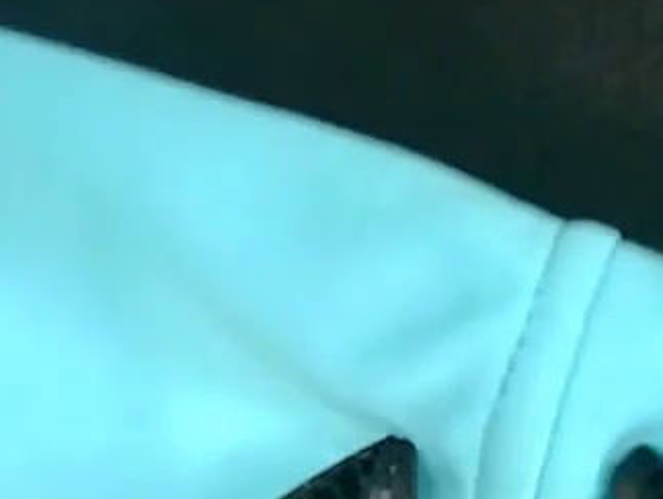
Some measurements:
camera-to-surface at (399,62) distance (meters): 0.14
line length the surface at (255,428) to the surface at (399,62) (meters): 0.06
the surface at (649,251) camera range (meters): 0.13
